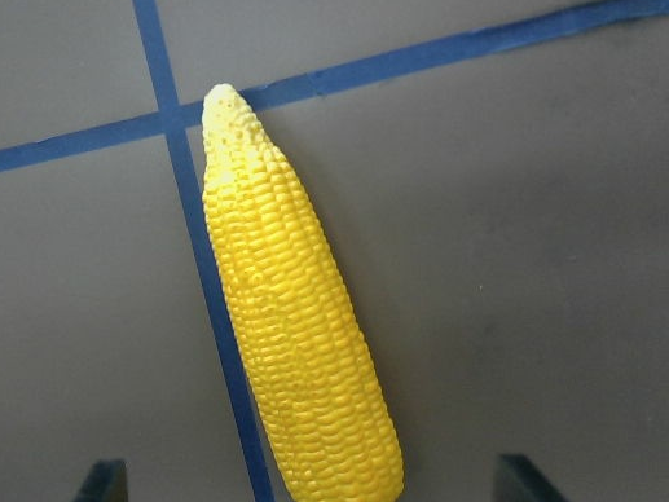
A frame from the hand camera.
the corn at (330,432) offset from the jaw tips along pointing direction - 6.7 cm
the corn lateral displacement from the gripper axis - Right: 1.5 cm
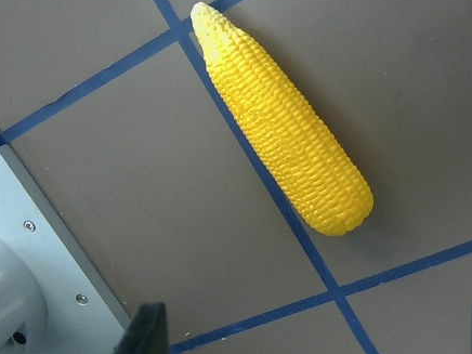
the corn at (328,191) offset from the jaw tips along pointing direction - 16.9 cm
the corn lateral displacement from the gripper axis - Right: 2.1 cm
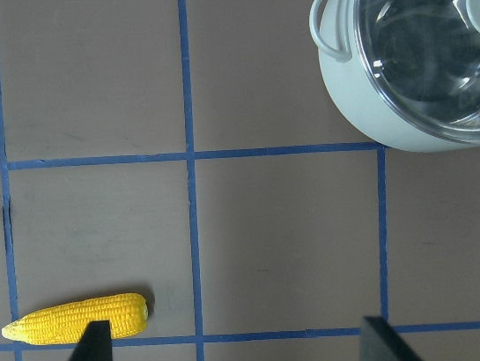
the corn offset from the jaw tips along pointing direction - 31.5 cm
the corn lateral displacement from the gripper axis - Left: 18.1 cm
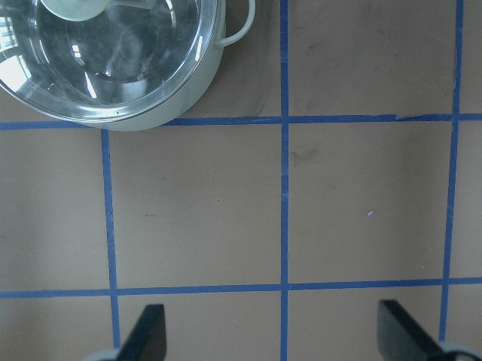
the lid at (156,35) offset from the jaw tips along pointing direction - 26.9 cm
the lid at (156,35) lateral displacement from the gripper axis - Left: 11.5 cm
